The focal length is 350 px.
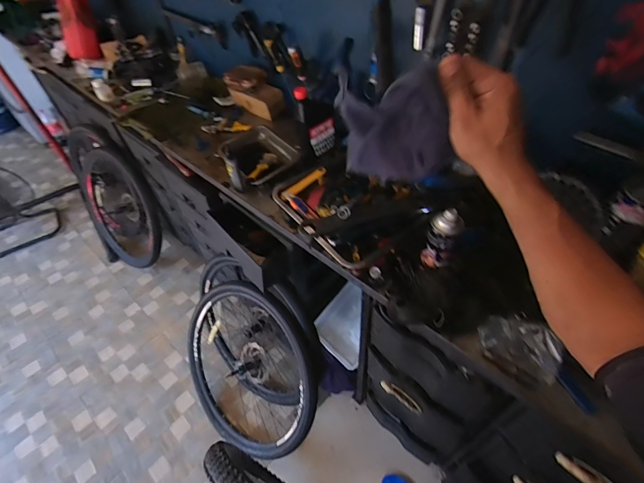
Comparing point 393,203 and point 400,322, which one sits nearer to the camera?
point 400,322

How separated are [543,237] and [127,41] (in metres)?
2.009

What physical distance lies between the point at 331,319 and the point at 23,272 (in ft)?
5.990

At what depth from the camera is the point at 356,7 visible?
86.0 centimetres

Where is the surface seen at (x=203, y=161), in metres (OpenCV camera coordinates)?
(-0.381, -0.258, 1.135)

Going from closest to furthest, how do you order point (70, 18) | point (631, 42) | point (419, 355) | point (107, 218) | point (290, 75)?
point (631, 42) < point (419, 355) < point (290, 75) < point (70, 18) < point (107, 218)

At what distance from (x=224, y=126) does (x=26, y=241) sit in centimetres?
186.1

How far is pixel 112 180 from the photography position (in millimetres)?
2065

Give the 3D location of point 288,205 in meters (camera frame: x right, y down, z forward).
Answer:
(-0.076, -0.081, 0.802)

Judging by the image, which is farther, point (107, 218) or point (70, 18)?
point (107, 218)

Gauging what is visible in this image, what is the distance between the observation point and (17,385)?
1.585 m

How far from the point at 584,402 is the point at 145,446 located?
1.481 meters

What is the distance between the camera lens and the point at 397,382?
94.0 cm

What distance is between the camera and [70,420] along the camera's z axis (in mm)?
1464

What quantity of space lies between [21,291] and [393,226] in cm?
213.8

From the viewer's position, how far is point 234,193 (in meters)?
1.025

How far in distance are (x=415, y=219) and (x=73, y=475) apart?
5.163 feet

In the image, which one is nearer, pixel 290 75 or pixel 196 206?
pixel 290 75

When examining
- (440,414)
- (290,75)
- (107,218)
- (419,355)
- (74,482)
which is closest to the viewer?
(419,355)

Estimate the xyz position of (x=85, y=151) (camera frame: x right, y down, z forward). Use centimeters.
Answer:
(-137.7, -52.5, 204.7)

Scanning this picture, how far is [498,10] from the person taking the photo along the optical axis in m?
0.658

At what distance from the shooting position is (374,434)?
4.460ft

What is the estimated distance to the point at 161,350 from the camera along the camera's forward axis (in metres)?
1.657
